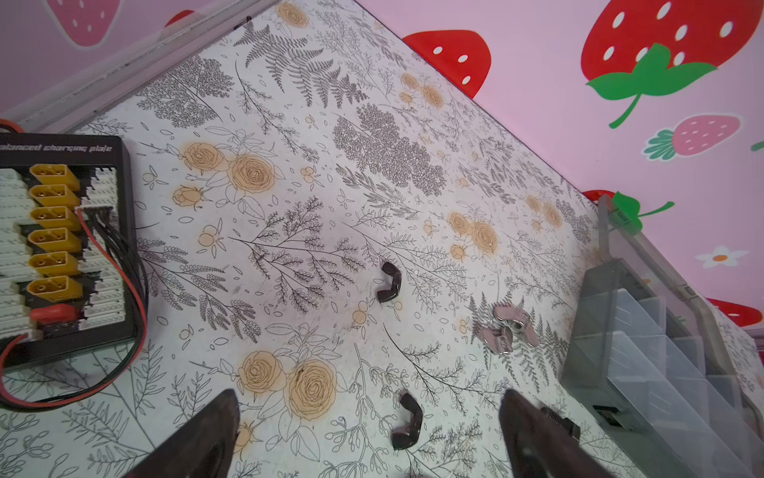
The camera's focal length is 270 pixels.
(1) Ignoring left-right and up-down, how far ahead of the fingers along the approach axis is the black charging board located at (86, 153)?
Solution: Estimated 136 millimeters.
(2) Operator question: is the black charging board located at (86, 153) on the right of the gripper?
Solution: no
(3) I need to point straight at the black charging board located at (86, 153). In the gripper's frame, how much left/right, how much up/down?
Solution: Move the gripper 196 millimeters left and 61 millimeters up.
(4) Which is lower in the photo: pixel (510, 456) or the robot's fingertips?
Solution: Pixel (510, 456) is lower in the photo.
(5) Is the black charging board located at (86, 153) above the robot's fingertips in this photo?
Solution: Yes.
